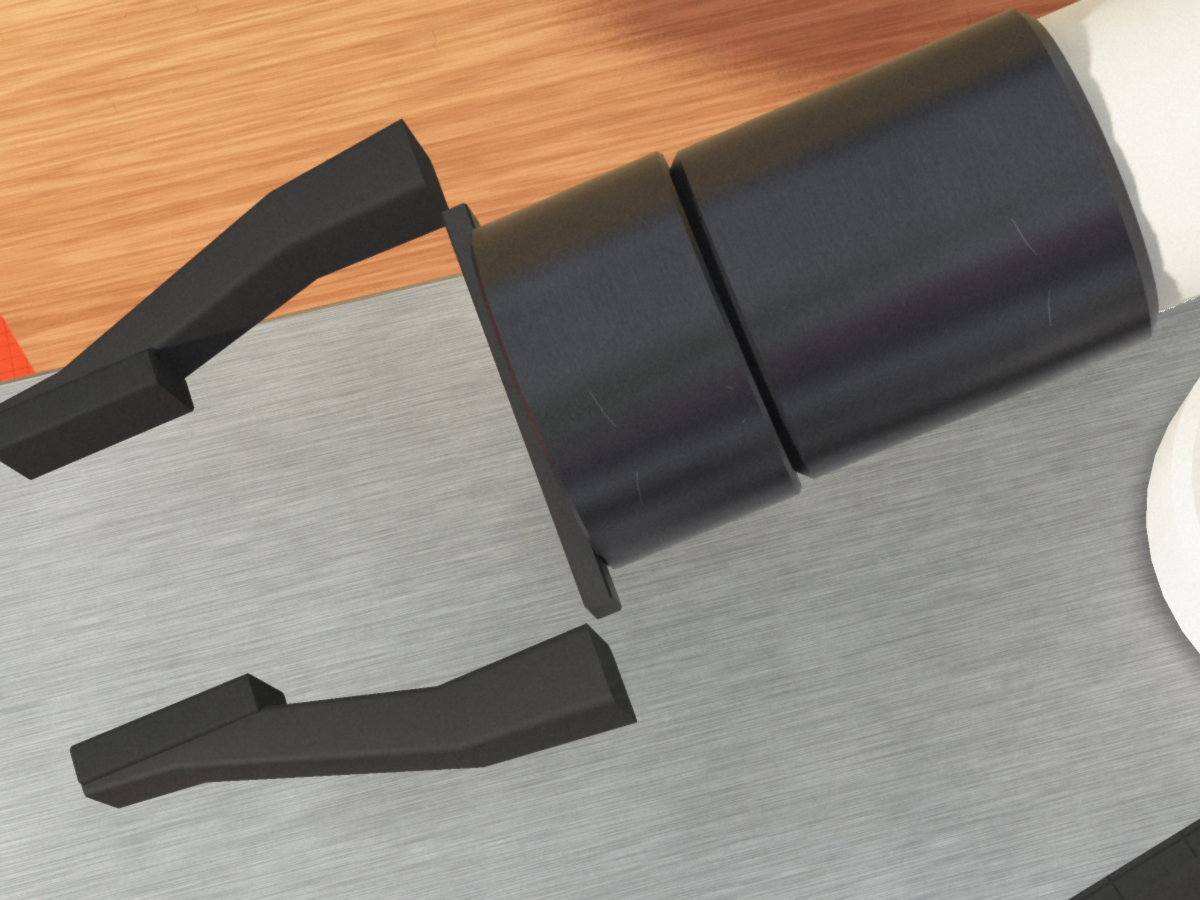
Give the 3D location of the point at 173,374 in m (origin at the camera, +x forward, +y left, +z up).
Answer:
(0.506, 0.092, 0.016)

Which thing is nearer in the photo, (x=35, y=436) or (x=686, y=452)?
(x=686, y=452)

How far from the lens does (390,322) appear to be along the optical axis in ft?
2.02

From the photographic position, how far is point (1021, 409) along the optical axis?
60.8 centimetres

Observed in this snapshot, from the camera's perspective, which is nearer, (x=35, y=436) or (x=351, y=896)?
(x=35, y=436)

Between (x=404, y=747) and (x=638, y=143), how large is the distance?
24.08 inches

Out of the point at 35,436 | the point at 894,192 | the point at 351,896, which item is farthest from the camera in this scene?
the point at 351,896

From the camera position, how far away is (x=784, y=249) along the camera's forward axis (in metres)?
0.44

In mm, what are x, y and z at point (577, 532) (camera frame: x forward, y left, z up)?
(469, 5, -17)

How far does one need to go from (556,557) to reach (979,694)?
11.1 centimetres

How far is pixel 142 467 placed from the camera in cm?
60.2

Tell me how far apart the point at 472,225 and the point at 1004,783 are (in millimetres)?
198

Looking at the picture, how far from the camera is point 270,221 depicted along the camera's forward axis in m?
0.50

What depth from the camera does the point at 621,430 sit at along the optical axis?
447 mm

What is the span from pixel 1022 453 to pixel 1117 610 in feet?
0.15

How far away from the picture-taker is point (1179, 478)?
0.57 m

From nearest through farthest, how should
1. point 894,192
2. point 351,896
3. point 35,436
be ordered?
point 894,192, point 35,436, point 351,896

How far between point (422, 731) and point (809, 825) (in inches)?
5.74

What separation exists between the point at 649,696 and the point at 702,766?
22 millimetres

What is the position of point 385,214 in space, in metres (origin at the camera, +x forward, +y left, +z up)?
(0.497, 0.046, 0.050)

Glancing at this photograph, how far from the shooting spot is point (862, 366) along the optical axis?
1.468ft

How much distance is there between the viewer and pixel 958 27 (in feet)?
3.32
